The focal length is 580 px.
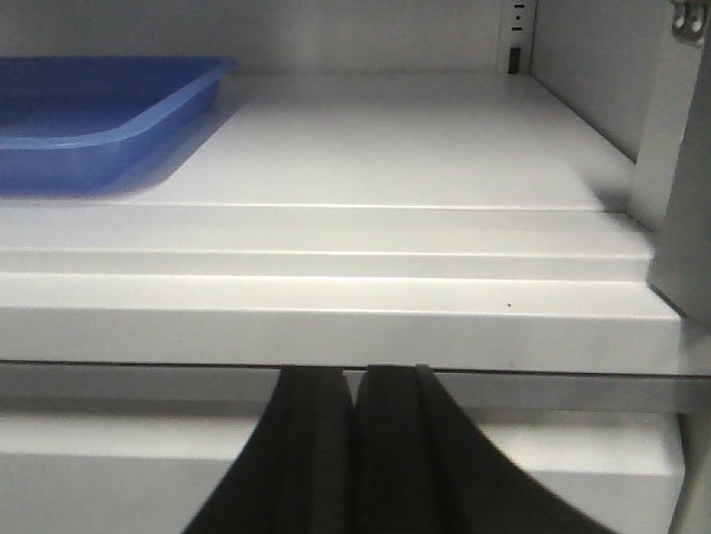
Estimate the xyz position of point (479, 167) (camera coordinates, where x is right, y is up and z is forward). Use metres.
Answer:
(0.068, 0.054, 0.318)

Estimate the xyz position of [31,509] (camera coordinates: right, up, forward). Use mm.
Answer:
(-140, -105, 256)

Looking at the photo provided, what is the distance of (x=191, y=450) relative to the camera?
0.807 ft

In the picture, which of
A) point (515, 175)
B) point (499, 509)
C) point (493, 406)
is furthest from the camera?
point (515, 175)

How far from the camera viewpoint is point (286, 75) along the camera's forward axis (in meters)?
0.593

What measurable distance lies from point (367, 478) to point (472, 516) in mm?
20

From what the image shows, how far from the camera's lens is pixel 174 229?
24.9cm

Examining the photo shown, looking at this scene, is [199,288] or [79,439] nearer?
[199,288]

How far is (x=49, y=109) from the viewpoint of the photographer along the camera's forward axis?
18.28 inches

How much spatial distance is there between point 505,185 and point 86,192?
20.6cm

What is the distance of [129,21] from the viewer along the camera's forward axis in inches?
22.99

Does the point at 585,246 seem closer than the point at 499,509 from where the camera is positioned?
No

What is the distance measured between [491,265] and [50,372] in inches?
6.52

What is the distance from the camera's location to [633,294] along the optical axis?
0.201 m

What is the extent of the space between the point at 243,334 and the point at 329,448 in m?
0.116

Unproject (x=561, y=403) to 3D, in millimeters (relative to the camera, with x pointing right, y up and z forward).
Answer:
(78, -52, 224)

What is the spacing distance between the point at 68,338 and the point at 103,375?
0.065 feet

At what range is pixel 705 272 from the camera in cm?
18.8

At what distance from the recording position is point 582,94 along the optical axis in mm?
414

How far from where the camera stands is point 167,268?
22.0cm

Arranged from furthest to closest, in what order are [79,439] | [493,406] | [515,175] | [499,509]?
[515,175], [79,439], [493,406], [499,509]

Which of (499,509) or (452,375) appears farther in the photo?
(452,375)

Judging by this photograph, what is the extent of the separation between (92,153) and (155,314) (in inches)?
4.54
